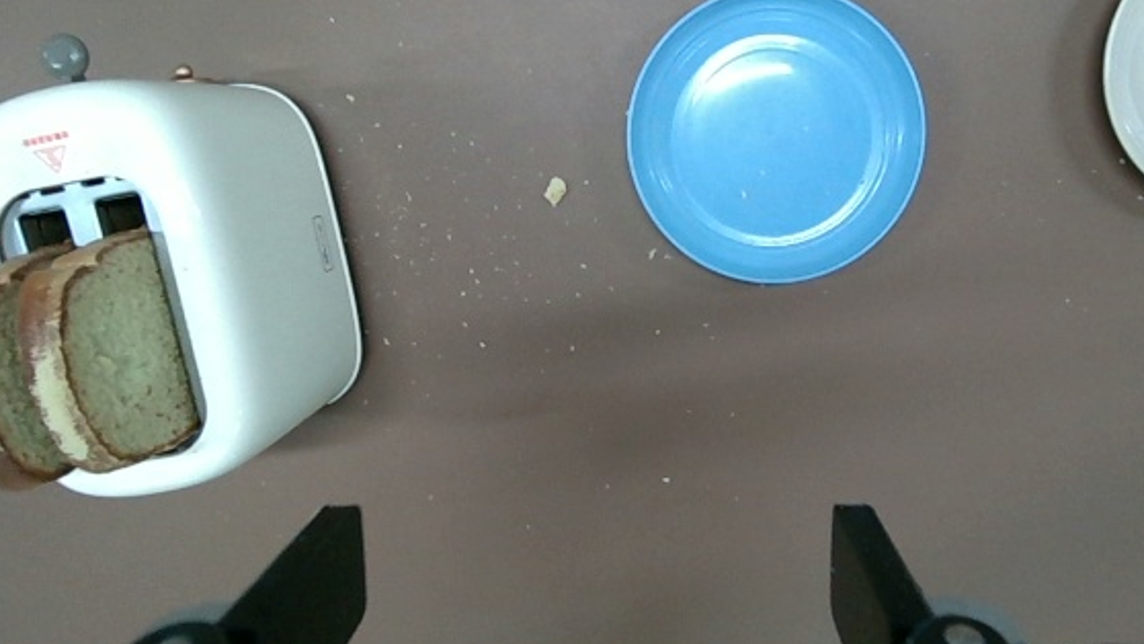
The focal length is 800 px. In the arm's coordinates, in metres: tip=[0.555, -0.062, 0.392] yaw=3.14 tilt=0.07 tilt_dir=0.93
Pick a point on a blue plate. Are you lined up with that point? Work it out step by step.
Blue plate: pixel (778, 115)
Where the gripper would land: (658, 229)
Error right in the image ≈ 0.083 m
Error up in the image ≈ 0.078 m
Image right, in the arm's axes = (cos(yaw), sin(yaw)) = (cos(3.14), sin(3.14)) = (-1.000, 0.002)
Image up, in the arm's axes = (-sin(yaw), cos(yaw)) = (-0.002, -1.000)
Move = error right × image right + error up × image up = 0.083 × (-1.000, 0.002) + 0.078 × (-0.002, -1.000) = (-0.083, -0.078) m
New position = tip + move = (0.555, -0.062) + (-0.083, -0.078) = (0.472, -0.140) m
Length of the move = √((-0.083)² + (-0.078)²) = 0.114 m
Lined up (within 0.02 m)? 0.114 ≥ 0.02, so no
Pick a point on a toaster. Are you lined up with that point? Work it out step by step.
Toaster: pixel (214, 163)
Where the gripper would land: (658, 229)
Error right in the image ≈ -0.234 m
Error up in the image ≈ 0.062 m
Image right, in the arm's axes = (cos(yaw), sin(yaw)) = (cos(3.14), sin(3.14)) = (-1.000, 0.002)
Image up, in the arm's axes = (-sin(yaw), cos(yaw)) = (-0.002, -1.000)
Move = error right × image right + error up × image up = -0.234 × (-1.000, 0.002) + 0.062 × (-0.002, -1.000) = (0.234, -0.062) m
New position = tip + move = (0.555, -0.062) + (0.234, -0.062) = (0.789, -0.124) m
Length of the move = √(0.234² + (-0.062)²) = 0.242 m
Lined up (within 0.02 m)? 0.242 ≥ 0.02, so no
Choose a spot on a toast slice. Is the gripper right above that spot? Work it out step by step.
Toast slice: pixel (99, 337)
Where the gripper would land: (658, 229)
Error right in the image ≈ -0.255 m
Error up in the image ≈ -0.014 m
Image right, in the arm's axes = (cos(yaw), sin(yaw)) = (cos(3.14), sin(3.14)) = (-1.000, 0.002)
Image up, in the arm's axes = (-sin(yaw), cos(yaw)) = (-0.002, -1.000)
Move = error right × image right + error up × image up = -0.255 × (-1.000, 0.002) + (-0.014) × (-0.002, -1.000) = (0.255, 0.013) m
New position = tip + move = (0.555, -0.062) + (0.255, 0.013) = (0.810, -0.049) m
Length of the move = √(0.255² + 0.013²) = 0.255 m
Lined up (within 0.02 m)? 0.255 ≥ 0.02, so no
